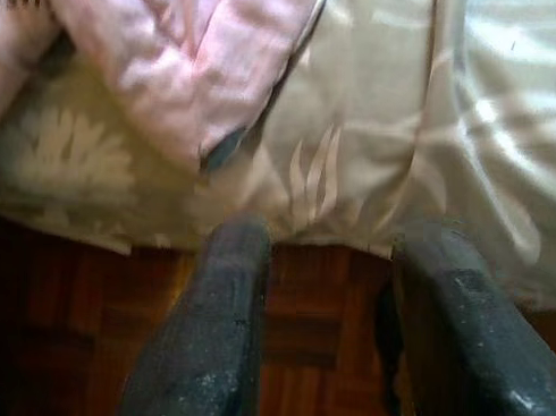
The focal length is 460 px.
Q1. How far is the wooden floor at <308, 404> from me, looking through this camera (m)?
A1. 0.676 metres

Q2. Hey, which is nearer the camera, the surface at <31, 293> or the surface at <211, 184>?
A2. the surface at <211, 184>

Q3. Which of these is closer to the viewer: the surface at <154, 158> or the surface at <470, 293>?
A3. the surface at <470, 293>

